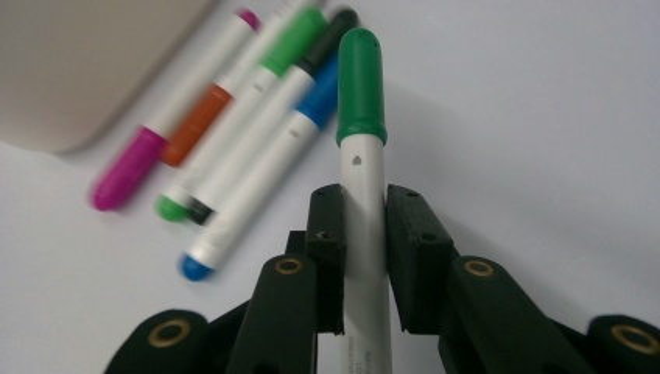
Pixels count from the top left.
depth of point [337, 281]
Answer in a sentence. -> It's about 2.9 inches away.
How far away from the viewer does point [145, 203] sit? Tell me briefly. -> Close to 7.0 inches.
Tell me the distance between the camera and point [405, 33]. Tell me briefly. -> Close to 7.3 inches.
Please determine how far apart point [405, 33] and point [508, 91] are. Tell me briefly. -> approx 2.5 inches
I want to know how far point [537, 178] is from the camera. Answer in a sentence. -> Point [537, 178] sits about 5.7 inches away.
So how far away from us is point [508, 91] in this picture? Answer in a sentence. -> It's about 6.4 inches away.
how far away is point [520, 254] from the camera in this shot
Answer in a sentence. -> Point [520, 254] sits about 5.4 inches away.
